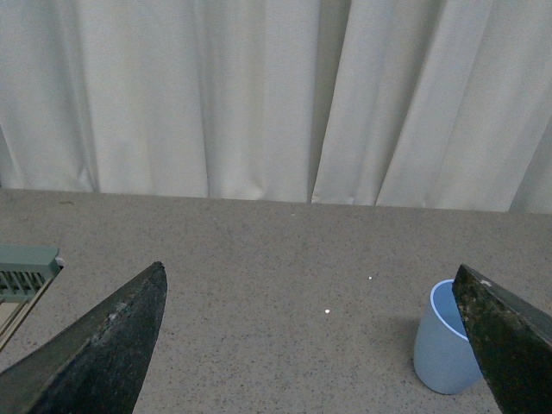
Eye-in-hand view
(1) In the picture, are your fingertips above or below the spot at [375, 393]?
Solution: In the picture, the fingertips are above the spot at [375, 393].
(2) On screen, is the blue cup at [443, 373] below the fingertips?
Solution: Yes.
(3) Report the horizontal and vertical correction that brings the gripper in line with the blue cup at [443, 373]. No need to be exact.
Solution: You'd go 16cm right and 24cm down.
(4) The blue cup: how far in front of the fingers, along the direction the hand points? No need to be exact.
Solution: Close to 13cm.
